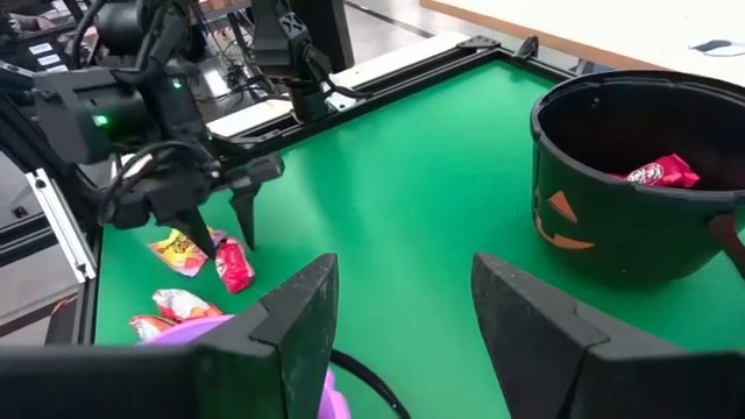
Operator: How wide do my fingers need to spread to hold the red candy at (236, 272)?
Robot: 3.4 cm
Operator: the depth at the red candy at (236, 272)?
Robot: 41.1 cm
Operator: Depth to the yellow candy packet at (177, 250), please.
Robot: 46.2 cm
